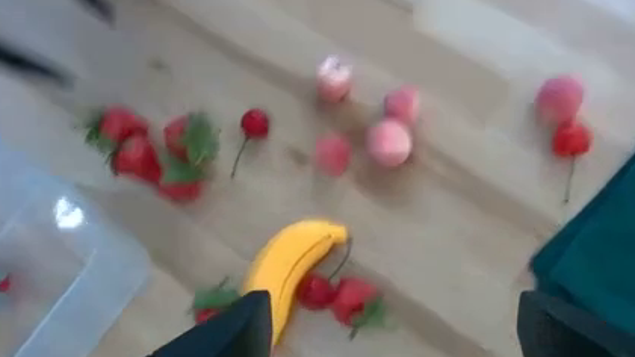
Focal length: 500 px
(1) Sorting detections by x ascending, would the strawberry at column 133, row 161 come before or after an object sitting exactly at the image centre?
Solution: Before.
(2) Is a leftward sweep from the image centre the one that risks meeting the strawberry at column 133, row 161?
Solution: Yes.
